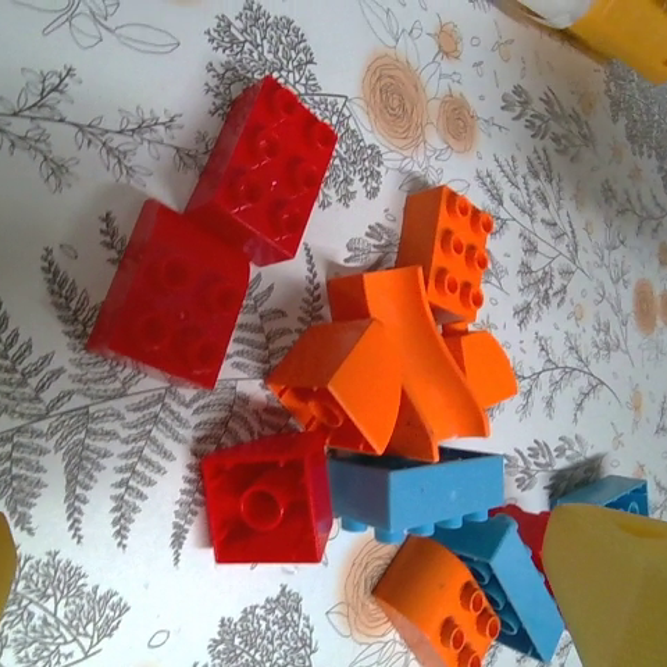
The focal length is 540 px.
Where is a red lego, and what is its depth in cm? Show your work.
Position in the image: (254, 195)
Endpoints: (235, 243), (299, 100)
Size in pixels = √((299 - 235)² + (243 - 100)²) = 157 px
Actual size ≈ 4.9 cm
Distance = focal length · actual size / size in pixels = 540 · 4.9 / 157 = 16.9 cm
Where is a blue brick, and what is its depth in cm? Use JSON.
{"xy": [393, 493], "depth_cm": 16.9}
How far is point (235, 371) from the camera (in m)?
0.174
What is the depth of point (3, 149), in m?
0.137
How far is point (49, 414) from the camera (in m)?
0.140
